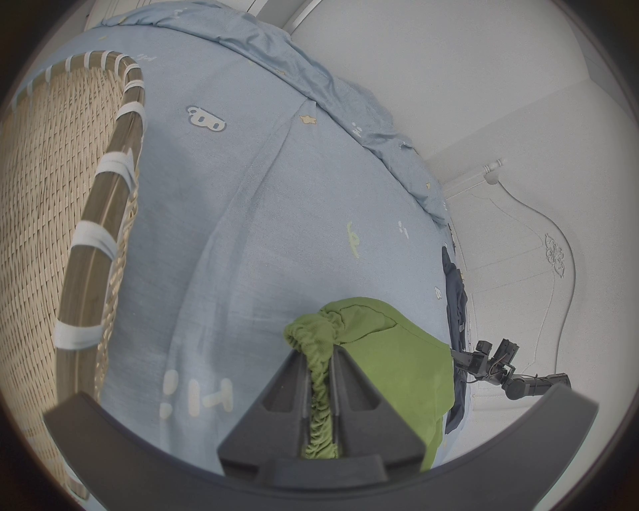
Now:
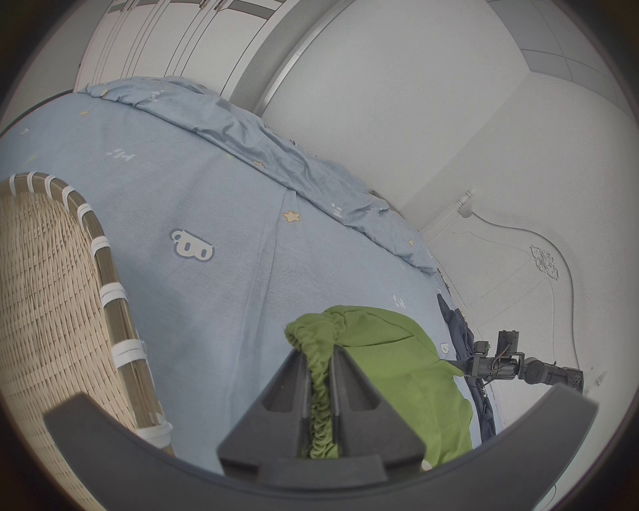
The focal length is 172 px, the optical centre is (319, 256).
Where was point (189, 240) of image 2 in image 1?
[204, 115]
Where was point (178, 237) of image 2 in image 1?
[193, 111]
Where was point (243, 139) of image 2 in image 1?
[267, 48]
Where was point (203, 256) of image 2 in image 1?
[215, 128]
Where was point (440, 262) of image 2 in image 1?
[453, 221]
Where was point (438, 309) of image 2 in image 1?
[440, 259]
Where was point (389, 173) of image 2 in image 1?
[421, 119]
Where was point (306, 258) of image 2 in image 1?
[316, 155]
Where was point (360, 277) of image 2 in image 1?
[368, 191]
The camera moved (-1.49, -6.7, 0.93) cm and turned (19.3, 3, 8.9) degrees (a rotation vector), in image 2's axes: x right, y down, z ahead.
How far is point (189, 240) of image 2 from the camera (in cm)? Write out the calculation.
In image 1: (204, 115)
Lens distortion: too large to triangulate
Depth ≈ 16.1 cm
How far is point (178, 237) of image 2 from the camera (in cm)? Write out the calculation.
In image 1: (193, 111)
Lens distortion: too large to triangulate
Depth ≈ 15.3 cm
